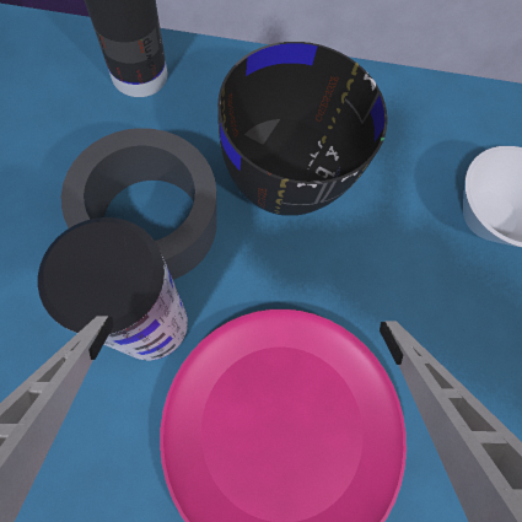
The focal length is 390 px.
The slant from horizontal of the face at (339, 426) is 0 deg.
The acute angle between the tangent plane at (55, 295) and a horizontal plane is 1 deg.
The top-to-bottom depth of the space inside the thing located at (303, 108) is 0.068 metres.
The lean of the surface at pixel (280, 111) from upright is 20 deg.
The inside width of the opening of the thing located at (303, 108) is 0.113 metres.
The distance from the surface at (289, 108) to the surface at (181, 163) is 0.118 metres.
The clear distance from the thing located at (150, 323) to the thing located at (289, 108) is 0.087 metres.
